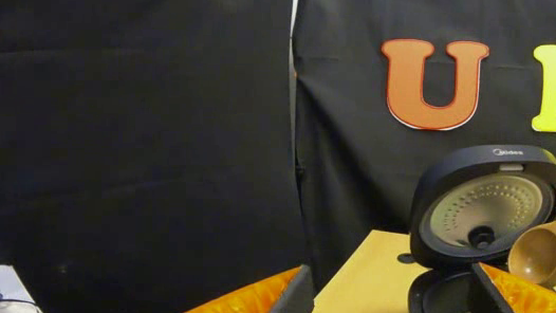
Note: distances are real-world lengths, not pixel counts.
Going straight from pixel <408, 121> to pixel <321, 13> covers 47.4 centimeters.
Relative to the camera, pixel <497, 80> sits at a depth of 76.4 centimeters.
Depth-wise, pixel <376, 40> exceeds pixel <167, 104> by 14.1 centimeters.
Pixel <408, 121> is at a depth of 90.8 centimeters.
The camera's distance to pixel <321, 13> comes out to 97.0 centimeters.
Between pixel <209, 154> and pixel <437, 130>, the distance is 63.4 centimeters.
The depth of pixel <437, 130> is 87.2 centimeters.
